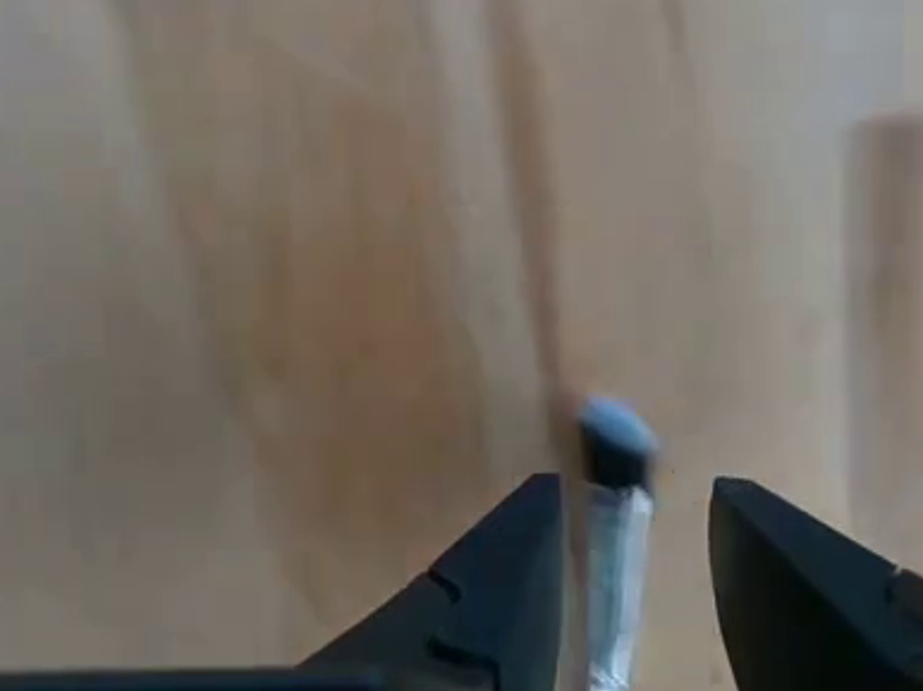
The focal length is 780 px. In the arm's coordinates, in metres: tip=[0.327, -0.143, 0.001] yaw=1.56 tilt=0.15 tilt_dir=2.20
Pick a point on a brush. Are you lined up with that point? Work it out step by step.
Brush: pixel (613, 512)
Spot straight below the gripper: (635, 474)
Offset right in the image ≈ -0.003 m
Offset up in the image ≈ -0.006 m
Image right, in the arm's axes = (cos(yaw), sin(yaw)) = (cos(1.56), sin(1.56)) = (0.011, 1.000)
Image up, in the arm's axes = (-sin(yaw), cos(yaw)) = (-1.000, 0.011)
Move = offset right × image right + offset up × image up = -0.003 × (0.011, 1.000) + (-0.006) × (-1.000, 0.011) = (0.006, -0.003) m
Goal = tip + move = (0.327, -0.143) + (0.006, -0.003) = (0.333, -0.146) m
Length of the move = √(0.006² + (-0.003)²) = 0.007 m
Lined up (within 0.02 m)? 0.007 < 0.02, so yes
